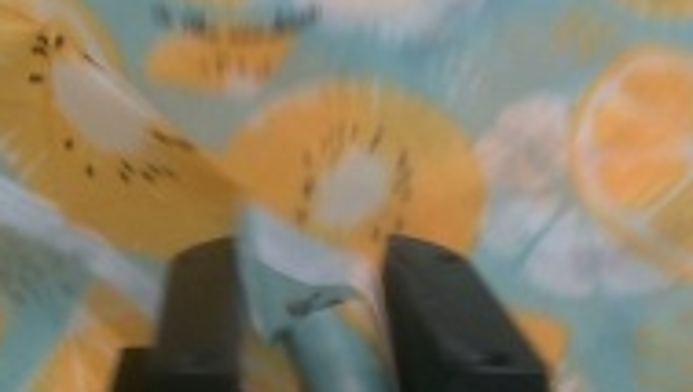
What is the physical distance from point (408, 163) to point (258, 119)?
0.03 m

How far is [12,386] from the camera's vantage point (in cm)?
11.0

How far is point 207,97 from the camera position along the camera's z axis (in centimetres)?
15.0

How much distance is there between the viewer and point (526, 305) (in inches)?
5.07

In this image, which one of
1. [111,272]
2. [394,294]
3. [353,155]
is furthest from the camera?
[353,155]

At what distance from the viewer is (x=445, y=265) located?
3.87 inches

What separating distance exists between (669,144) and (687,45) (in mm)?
26

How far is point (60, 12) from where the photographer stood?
0.16 meters

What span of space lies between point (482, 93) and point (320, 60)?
0.03m

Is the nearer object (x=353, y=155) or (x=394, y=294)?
(x=394, y=294)

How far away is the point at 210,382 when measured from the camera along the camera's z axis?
7.5 centimetres

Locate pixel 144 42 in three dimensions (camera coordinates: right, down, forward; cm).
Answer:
(-4.0, -3.0, 15.7)

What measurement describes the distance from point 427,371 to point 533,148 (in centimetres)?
7.3

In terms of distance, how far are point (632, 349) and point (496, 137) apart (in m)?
0.04

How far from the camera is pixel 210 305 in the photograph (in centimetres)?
8.8

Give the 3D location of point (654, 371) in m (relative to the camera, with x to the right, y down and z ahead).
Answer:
(0.050, 0.029, 0.136)

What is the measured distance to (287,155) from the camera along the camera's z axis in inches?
5.60

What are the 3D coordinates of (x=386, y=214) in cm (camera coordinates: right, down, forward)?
(0.6, 0.3, 13.7)

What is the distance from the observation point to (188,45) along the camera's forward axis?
157 mm

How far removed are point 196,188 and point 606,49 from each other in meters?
0.09

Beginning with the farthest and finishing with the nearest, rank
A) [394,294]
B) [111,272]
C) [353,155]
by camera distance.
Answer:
1. [353,155]
2. [111,272]
3. [394,294]

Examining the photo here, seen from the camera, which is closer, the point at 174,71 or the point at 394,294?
the point at 394,294
